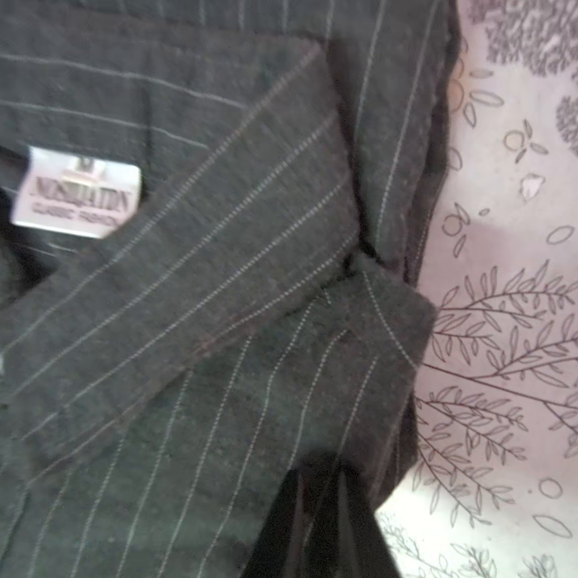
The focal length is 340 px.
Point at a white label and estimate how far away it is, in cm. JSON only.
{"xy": [79, 193], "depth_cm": 9.5}
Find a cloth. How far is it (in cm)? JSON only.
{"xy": [89, 397], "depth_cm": 9.3}
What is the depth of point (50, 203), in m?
0.10
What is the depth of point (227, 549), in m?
0.10
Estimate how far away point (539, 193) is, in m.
0.10
